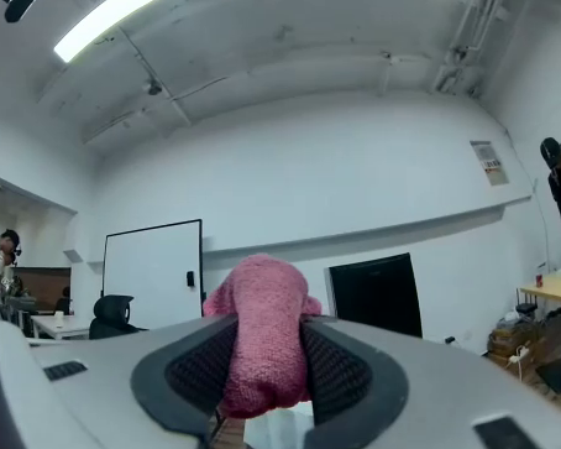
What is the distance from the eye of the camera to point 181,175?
1734 millimetres

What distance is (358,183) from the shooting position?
4.864 feet

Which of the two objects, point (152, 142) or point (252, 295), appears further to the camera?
point (152, 142)

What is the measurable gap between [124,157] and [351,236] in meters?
2.95

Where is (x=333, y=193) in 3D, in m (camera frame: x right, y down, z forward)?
(0.429, -0.251, 1.483)

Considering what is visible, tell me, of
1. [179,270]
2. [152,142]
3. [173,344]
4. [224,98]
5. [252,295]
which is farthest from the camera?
[152,142]

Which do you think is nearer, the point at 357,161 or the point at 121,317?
the point at 121,317

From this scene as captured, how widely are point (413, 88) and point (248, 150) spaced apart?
7.165ft

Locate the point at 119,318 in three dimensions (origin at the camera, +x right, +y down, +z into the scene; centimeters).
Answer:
(-77.4, 46.1, 66.4)

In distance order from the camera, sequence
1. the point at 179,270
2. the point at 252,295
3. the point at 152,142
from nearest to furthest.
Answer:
the point at 252,295, the point at 179,270, the point at 152,142

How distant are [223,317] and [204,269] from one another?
1674mm

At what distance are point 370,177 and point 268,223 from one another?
3.086 feet

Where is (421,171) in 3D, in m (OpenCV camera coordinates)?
(1.289, -0.477, 1.448)

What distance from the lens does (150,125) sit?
1.86 meters

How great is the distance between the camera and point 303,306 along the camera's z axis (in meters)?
0.11

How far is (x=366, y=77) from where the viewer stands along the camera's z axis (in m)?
1.65

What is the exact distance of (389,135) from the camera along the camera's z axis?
5.190 feet

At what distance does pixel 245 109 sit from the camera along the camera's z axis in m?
1.88

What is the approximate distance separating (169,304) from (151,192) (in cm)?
122.0

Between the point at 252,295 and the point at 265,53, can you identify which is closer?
the point at 252,295

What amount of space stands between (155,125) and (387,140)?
258.8 cm

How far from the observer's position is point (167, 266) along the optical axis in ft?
4.34

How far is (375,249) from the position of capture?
144.4 centimetres
